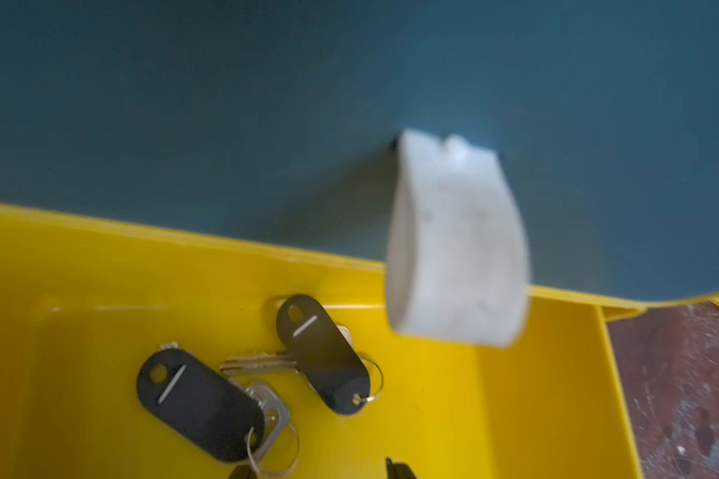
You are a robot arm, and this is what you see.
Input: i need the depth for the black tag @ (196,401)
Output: 0.123 m
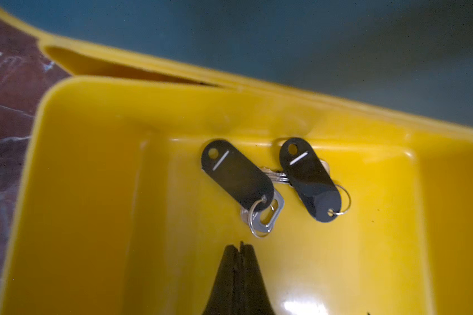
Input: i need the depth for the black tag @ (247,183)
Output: 0.110 m
